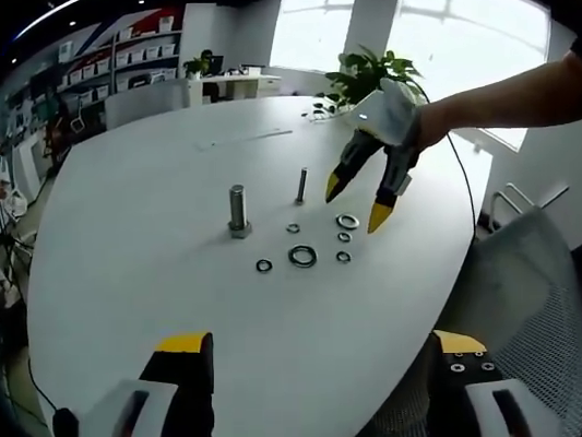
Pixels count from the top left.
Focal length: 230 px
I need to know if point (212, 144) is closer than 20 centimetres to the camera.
no
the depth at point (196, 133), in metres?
Depth: 0.634 metres.
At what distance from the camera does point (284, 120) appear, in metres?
Looks like 0.804 metres.
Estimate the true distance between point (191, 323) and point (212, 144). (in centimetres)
It's about 48.2 centimetres.
